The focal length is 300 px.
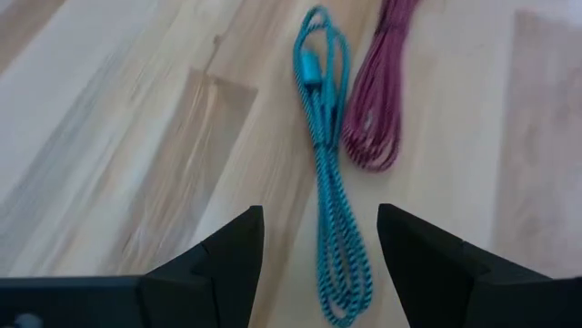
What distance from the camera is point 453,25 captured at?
178 millimetres

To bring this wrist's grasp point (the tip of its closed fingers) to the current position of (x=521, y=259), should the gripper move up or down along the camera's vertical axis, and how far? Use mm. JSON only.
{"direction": "down", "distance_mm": 22}

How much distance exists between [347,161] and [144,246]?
9.9 centimetres

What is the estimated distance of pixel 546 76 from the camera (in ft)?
0.548

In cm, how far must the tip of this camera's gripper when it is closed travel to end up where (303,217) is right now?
2.4

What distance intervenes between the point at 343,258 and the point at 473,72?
0.424 feet

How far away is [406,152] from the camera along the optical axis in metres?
0.147

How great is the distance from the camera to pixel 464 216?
5.37 inches

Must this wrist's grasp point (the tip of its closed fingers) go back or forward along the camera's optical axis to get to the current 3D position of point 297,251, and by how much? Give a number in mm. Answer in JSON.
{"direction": "forward", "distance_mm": 18}

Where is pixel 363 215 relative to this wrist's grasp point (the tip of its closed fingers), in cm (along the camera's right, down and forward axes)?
(2.2, 0.3, 2.5)

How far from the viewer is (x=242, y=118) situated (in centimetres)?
14.9

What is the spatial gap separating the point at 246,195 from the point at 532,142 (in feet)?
0.489

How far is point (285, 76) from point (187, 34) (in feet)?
0.205

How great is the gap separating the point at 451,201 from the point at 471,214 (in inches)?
0.41

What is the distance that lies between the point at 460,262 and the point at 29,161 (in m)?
0.177

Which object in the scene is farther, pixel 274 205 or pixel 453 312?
pixel 274 205

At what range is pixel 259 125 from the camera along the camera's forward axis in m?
0.148

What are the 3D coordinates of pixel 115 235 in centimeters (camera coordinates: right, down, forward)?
(-7.7, 3.0, 12.6)

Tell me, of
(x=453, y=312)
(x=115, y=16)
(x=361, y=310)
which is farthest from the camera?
(x=115, y=16)

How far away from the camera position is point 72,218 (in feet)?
0.421

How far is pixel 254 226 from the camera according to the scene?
0.087m

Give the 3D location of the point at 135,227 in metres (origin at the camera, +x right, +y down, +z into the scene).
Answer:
(-0.069, 0.026, 0.128)

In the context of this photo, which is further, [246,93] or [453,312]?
[246,93]

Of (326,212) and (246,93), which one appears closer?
(326,212)

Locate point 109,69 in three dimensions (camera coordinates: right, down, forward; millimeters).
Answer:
(-99, -52, 156)

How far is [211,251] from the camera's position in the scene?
0.226 ft

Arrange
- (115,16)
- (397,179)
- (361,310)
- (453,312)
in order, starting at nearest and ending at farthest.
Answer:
(453,312), (361,310), (397,179), (115,16)
